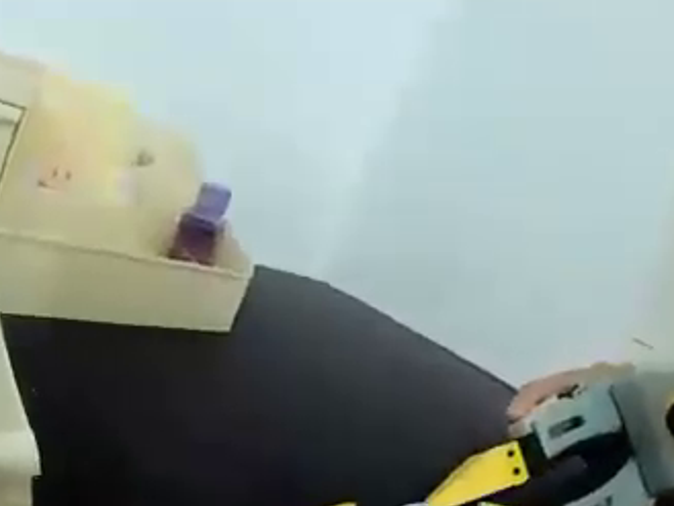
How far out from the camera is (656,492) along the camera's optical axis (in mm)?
158

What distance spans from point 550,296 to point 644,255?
0.510 ft

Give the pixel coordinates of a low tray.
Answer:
(119, 283)

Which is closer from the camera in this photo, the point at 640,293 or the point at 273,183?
the point at 640,293

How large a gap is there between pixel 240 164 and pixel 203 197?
10.36 inches

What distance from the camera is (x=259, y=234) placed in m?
0.664

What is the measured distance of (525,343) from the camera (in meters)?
0.586

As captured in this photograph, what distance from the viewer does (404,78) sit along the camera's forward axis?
0.734 m

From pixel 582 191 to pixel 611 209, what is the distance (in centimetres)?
5.2

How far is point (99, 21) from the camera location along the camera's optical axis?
0.364m

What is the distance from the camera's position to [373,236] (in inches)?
29.91

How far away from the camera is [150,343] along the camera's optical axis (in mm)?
278

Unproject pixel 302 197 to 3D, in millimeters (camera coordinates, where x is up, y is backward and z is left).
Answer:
(89, -696, 57)

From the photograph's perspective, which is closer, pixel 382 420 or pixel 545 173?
pixel 382 420

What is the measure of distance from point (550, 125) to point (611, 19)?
0.243 meters

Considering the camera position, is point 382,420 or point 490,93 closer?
point 382,420

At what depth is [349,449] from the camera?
246mm

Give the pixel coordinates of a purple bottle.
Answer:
(201,222)

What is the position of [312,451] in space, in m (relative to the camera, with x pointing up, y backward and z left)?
(-0.111, -0.228, 0.017)
